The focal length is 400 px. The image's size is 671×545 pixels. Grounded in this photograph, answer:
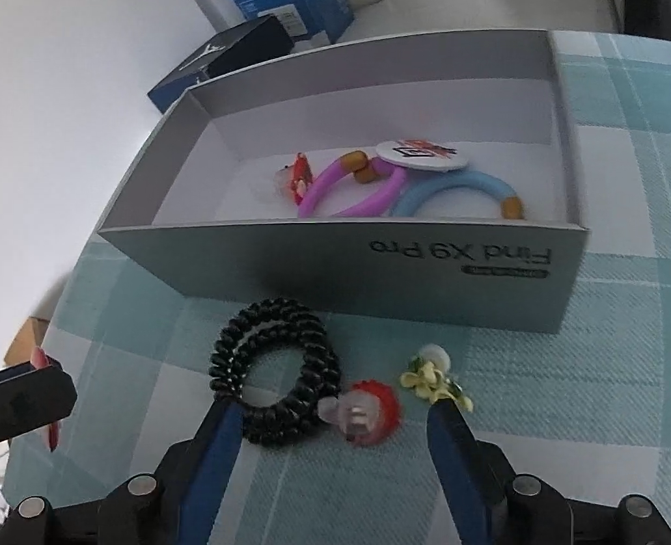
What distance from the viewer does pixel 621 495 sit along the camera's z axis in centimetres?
8.7

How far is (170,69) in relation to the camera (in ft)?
3.244

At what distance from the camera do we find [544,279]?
0.096m

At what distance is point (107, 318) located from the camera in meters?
0.219

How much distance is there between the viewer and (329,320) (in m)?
0.161

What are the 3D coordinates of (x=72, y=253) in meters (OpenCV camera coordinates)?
(-0.648, -0.058, 0.837)

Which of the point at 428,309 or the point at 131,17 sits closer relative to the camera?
the point at 428,309

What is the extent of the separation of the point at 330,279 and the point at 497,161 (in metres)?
0.096

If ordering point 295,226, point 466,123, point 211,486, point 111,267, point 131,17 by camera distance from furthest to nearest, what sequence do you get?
point 131,17 → point 111,267 → point 466,123 → point 295,226 → point 211,486

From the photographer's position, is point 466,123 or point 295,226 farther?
point 466,123

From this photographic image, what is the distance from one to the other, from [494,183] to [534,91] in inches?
1.75

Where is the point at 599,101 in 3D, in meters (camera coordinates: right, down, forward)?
(0.138, -0.093, 0.163)

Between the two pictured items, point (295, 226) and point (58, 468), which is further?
point (58, 468)

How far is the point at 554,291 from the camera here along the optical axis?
0.100 metres

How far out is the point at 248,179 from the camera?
22.4 cm

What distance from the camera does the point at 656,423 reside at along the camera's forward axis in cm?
9.2

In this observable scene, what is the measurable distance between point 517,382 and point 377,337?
0.054m

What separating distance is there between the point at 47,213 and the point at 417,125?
927 millimetres

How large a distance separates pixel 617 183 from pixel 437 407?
4.95 inches

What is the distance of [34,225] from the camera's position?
0.735 m

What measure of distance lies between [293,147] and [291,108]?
0.087 ft

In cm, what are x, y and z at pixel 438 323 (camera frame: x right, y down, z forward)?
(3.8, 1.8, 14.2)

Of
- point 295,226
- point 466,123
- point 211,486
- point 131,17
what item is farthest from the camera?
point 131,17
